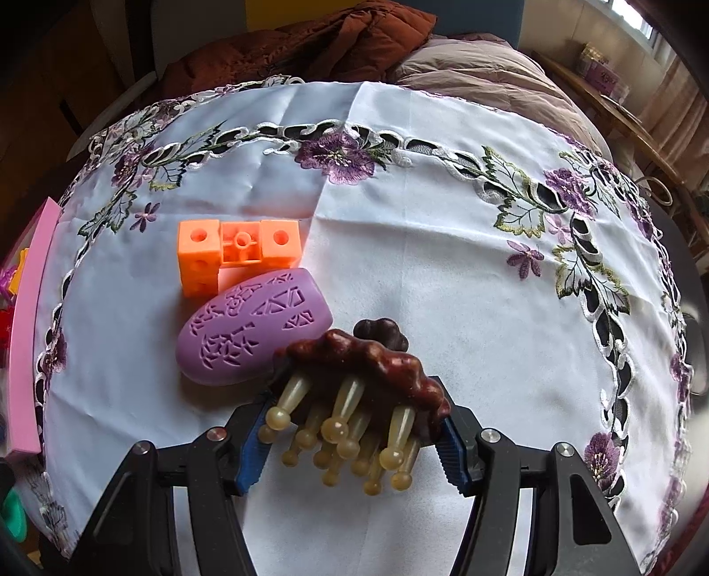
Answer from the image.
[request] From the camera, how far is point <352, 226>?
[reply] about 14.8cm
[request] Answer this for the image: point <541, 269> closer to the camera than point <239, 430>?
[reply] nope
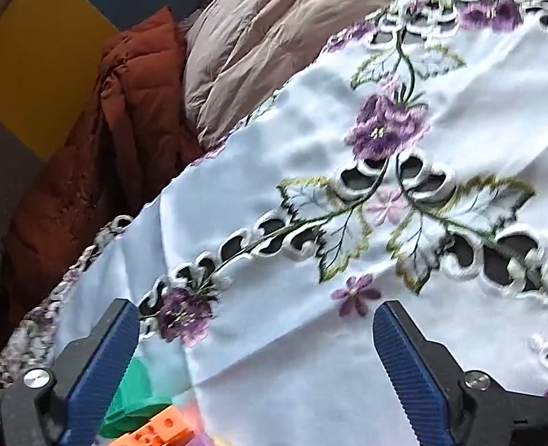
[request] From the camera, how far is point <402, 23>?
[reply] about 29.1cm
[request] Answer this for the image: point <179, 285> closer to the camera than point <379, 249>?
[reply] nope
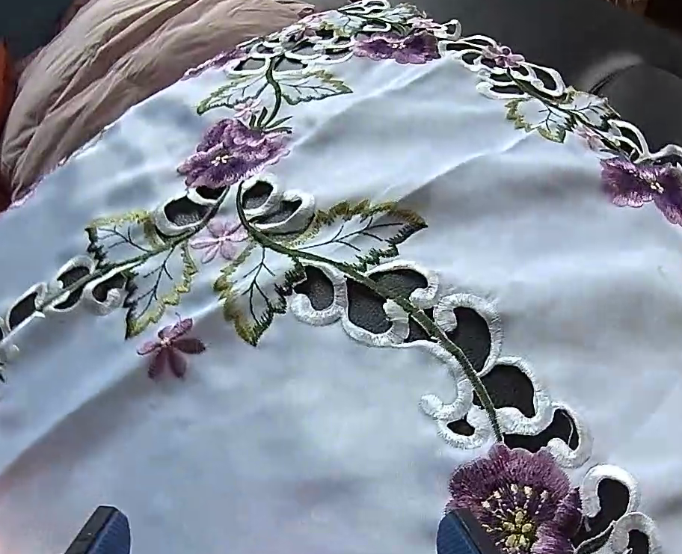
[request] From the camera, how far is point <40, 351>?
[reply] about 19.4cm
[request] Answer this for the image: point <42, 507> closer to the camera than point <140, 314>?
[reply] yep
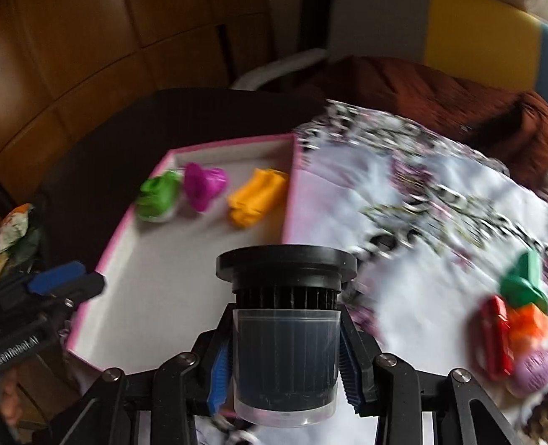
[request] From the camera, how far is point <219, 80>?
[reply] about 108.9cm
[request] Answer this for the image: point <205, 302> closer to the camera than point <242, 176>?
[reply] yep
